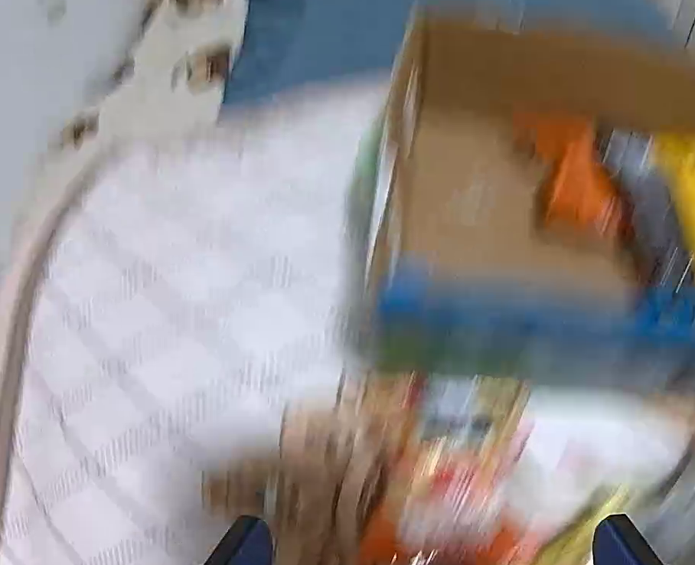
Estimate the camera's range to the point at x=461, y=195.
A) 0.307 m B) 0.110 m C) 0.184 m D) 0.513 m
A
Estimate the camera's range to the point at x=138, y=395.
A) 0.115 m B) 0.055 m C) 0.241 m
C
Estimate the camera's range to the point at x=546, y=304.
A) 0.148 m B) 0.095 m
A
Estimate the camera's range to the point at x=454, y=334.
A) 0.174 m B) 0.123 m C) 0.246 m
A
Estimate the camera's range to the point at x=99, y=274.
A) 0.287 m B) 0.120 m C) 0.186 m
A
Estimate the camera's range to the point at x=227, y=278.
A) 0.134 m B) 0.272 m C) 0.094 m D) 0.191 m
B
